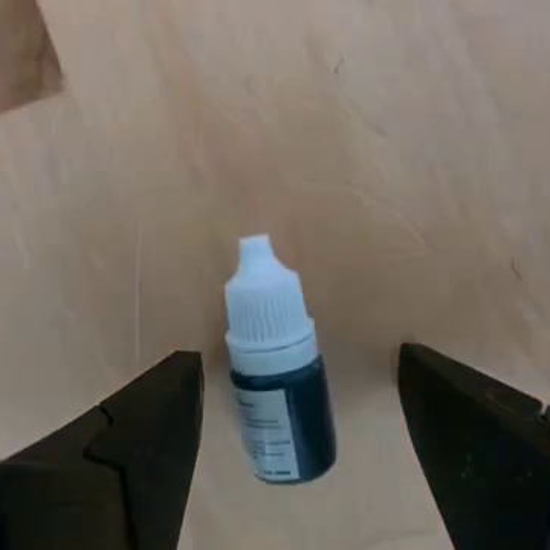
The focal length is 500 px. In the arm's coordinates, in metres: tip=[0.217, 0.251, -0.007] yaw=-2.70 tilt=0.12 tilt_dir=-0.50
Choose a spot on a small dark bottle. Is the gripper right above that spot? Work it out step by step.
Small dark bottle: at (278, 375)
Going straight down, the gripper lands at: (302, 361)
Gap right in the image ≈ -0.005 m
Gap up in the image ≈ 0.003 m
Image right, in the arm's axes = (cos(yaw), sin(yaw)) = (cos(-2.70), sin(-2.70)) = (-0.904, -0.427)
Image up, in the arm's axes = (-sin(yaw), cos(yaw)) = (0.427, -0.904)
Move = gap right * image right + gap up * image up = -0.005 * (-0.904, -0.427) + 0.003 * (0.427, -0.904) = (0.006, -0.001) m
New position = tip + move = (0.217, 0.251) + (0.006, -0.001) = (0.223, 0.250) m
Distance to move = sqrt(0.006^2 + (-0.001)^2) = 0.006 m
Lined up (within 0.02 m)? 0.006 < 0.02, so yes
